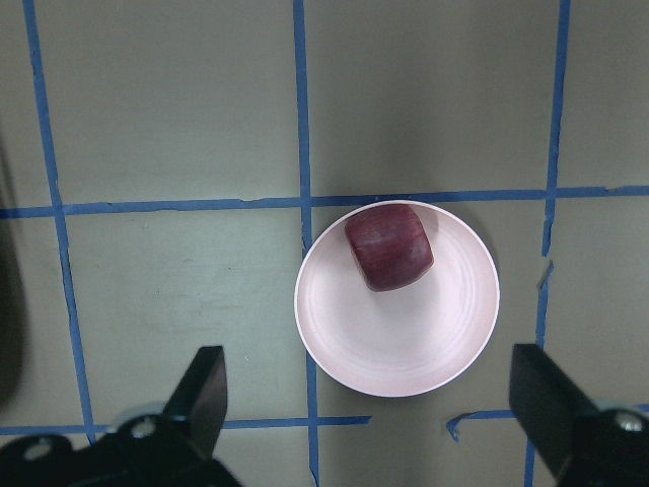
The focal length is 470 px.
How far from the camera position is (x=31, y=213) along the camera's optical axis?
456mm

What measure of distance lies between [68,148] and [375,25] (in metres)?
0.306

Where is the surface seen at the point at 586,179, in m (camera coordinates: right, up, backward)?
(0.248, 0.061, -0.462)

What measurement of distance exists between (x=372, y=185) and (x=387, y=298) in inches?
4.56

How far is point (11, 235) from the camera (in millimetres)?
460

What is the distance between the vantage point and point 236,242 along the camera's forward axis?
1.533 feet

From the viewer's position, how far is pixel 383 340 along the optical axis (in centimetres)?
48.9

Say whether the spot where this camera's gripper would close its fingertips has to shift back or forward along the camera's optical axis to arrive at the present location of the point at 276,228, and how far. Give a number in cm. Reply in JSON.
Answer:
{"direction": "forward", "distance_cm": 30.6}

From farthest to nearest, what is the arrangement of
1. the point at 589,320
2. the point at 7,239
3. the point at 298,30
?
1. the point at 589,320
2. the point at 7,239
3. the point at 298,30

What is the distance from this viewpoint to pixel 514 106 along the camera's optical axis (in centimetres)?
44.6

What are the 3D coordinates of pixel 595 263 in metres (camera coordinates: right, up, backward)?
(0.267, -0.022, -0.481)

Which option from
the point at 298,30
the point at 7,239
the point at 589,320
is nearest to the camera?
the point at 298,30

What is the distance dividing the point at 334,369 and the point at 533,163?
0.281 metres

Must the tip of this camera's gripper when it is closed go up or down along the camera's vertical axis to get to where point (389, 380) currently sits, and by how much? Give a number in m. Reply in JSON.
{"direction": "down", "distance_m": 0.105}

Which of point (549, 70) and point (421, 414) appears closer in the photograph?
point (549, 70)

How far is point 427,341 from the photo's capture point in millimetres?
490

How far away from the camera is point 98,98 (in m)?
0.435

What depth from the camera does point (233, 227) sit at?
464 mm

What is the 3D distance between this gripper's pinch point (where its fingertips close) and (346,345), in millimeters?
333

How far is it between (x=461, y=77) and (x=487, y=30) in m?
0.046

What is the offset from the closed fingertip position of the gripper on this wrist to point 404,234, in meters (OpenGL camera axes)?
(0.048, 0.044, -0.234)

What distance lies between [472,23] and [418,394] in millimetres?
359

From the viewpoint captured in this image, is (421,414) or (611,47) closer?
(611,47)

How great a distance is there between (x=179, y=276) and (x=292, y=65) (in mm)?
231

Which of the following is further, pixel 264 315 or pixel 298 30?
pixel 264 315

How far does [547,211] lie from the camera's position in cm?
46.8

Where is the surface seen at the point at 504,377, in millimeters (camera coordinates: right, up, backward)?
(183, -145, -506)
